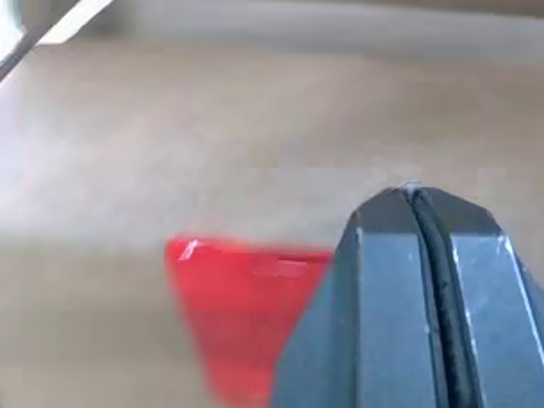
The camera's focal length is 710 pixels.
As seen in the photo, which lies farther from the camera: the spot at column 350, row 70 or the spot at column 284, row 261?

the spot at column 350, row 70

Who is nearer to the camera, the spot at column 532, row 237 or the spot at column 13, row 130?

the spot at column 532, row 237

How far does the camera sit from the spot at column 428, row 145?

5.1 inches

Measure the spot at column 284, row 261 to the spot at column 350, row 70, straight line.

2.5 inches

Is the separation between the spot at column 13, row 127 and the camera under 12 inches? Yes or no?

yes

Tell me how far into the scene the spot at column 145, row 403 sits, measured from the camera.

4.9 inches

